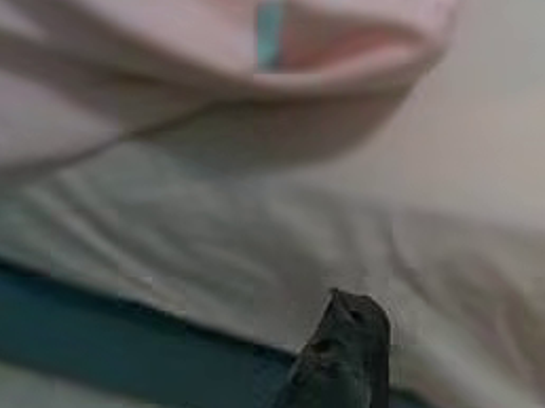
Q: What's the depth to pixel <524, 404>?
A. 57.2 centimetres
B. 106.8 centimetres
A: A.
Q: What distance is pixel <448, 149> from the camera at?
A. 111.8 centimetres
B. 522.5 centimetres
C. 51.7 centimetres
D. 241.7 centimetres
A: C.
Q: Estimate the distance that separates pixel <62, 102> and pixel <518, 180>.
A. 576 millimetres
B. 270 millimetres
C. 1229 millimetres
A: B.
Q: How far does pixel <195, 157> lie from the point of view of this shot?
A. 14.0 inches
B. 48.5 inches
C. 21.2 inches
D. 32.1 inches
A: C.
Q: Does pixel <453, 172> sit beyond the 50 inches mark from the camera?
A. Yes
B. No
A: B.
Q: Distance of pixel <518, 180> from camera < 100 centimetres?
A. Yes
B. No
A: A.
